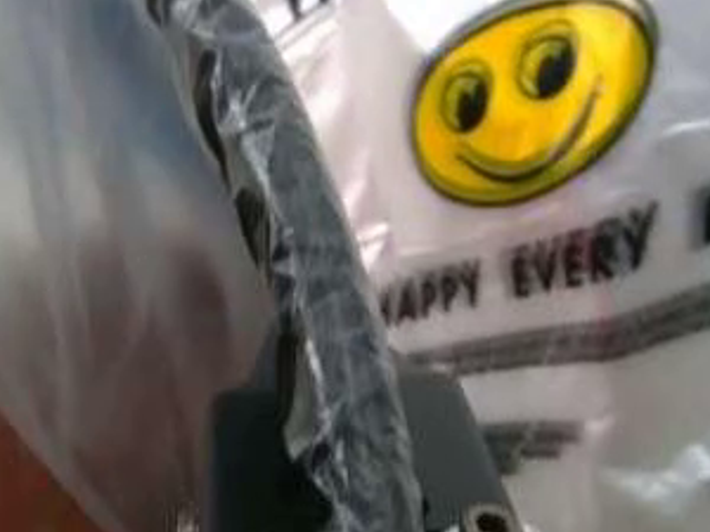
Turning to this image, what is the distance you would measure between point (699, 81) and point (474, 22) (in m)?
0.09

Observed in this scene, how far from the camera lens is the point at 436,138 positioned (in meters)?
0.38

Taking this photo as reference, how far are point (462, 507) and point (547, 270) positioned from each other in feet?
0.86

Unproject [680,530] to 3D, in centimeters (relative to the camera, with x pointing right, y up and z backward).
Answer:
(13.7, -8.6, -34.7)

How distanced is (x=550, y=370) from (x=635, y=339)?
39mm

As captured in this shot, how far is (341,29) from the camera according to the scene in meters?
0.40

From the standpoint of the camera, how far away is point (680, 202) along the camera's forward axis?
1.075 feet

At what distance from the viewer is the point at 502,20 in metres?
0.35

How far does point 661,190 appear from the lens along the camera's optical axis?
0.33 m

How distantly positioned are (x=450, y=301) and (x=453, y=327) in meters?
0.01

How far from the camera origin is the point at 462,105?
0.36 meters

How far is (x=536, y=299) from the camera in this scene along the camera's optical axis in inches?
14.20

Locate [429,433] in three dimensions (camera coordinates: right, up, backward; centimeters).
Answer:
(1.0, -1.8, -11.2)

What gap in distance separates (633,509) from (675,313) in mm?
68

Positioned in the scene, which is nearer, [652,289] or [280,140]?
[280,140]

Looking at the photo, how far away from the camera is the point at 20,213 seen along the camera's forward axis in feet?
0.51

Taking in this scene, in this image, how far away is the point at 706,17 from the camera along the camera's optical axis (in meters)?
0.32

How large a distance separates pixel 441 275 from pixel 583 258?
73mm

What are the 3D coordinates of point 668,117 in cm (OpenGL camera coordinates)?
(11.9, 4.2, -32.5)
